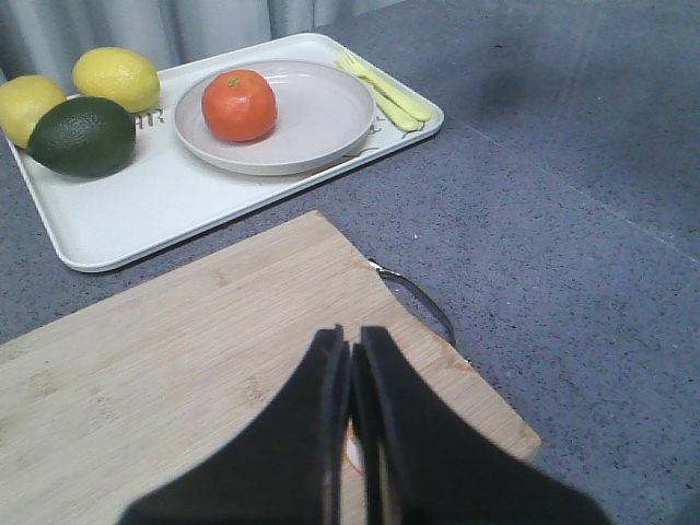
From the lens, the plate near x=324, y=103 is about 58.6 cm away.
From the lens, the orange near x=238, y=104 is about 48.8 cm away.
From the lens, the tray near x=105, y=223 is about 44.3 cm away.
